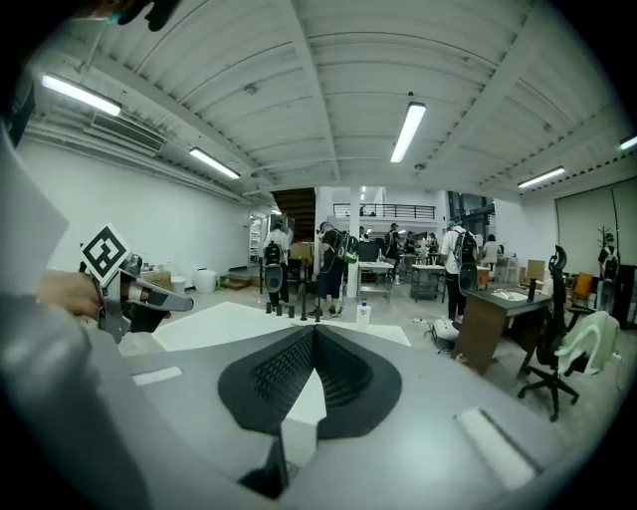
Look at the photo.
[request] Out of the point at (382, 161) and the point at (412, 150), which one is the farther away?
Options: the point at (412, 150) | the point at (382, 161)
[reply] the point at (382, 161)
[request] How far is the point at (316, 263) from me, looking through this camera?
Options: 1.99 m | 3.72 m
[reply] 3.72 m
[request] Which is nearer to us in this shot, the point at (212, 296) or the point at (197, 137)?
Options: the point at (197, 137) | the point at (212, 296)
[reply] the point at (197, 137)
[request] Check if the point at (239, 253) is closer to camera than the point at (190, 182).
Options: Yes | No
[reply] No
